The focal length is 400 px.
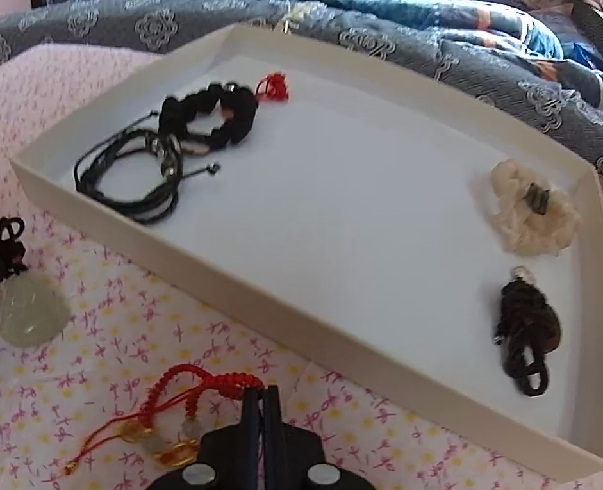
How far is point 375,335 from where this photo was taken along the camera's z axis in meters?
0.169

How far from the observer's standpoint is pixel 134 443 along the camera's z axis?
12.5 centimetres

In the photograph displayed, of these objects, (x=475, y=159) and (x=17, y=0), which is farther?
(x=17, y=0)

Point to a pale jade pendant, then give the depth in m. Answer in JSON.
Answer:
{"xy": [32, 309], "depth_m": 0.140}

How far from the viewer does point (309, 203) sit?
0.216 metres

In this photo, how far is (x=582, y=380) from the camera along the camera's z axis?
157 mm

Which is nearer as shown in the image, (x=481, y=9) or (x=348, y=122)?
(x=348, y=122)

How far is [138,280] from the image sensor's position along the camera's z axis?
0.173 meters

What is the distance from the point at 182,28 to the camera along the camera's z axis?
559mm

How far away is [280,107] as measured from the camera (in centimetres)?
27.9

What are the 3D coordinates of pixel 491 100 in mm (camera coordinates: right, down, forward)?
(279, -216, 502)

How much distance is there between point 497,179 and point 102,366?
0.789 feet

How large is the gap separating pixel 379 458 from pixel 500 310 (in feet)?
0.325

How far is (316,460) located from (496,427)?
0.084m

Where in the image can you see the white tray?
[384,347]

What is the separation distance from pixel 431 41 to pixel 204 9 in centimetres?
36.7

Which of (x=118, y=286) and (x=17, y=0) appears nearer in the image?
(x=118, y=286)

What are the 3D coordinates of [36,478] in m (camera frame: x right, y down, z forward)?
(-0.102, 0.088, 0.107)

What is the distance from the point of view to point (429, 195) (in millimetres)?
235
